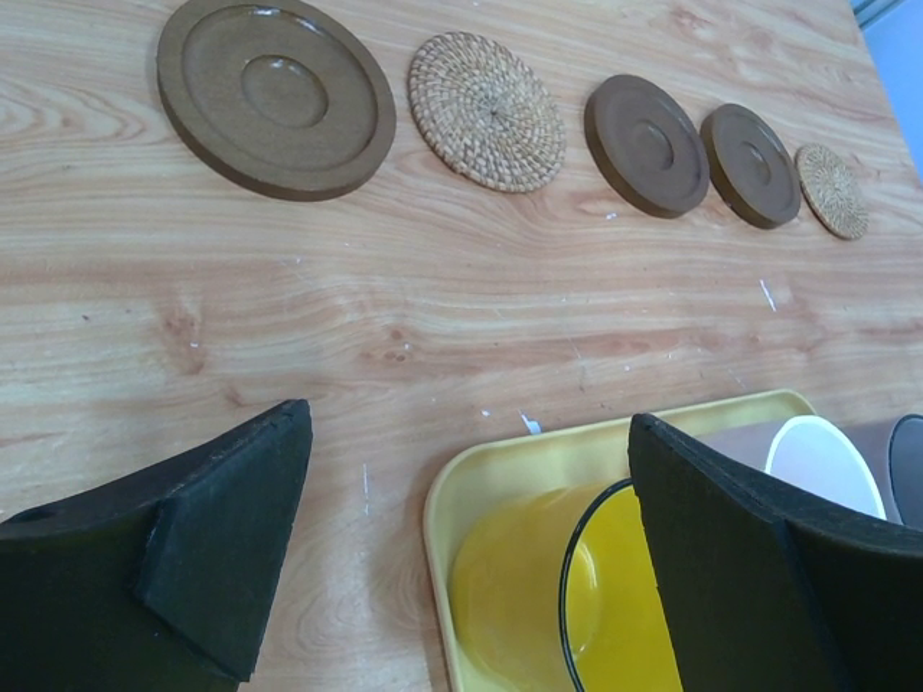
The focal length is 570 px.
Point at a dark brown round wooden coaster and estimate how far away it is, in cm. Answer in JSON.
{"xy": [754, 176], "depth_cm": 45.1}
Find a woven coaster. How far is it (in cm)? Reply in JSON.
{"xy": [485, 114], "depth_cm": 33.0}
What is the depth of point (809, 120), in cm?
55.1
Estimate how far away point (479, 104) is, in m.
0.330
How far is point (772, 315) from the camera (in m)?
0.423
